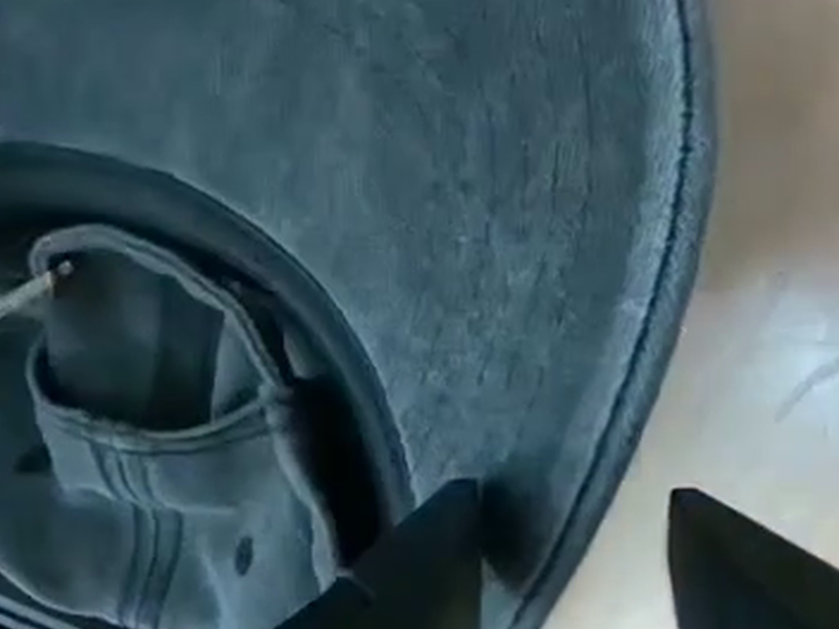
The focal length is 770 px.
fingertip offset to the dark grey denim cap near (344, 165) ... 3.8 centimeters to the left, 4.6 centimeters up and 3.5 centimeters forward
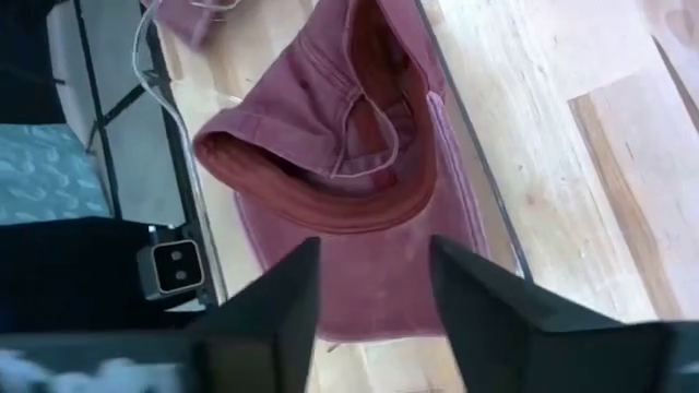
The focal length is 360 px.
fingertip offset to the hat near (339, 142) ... 1.6 centimeters to the left, 0.3 centimeters up and 15.0 centimeters forward
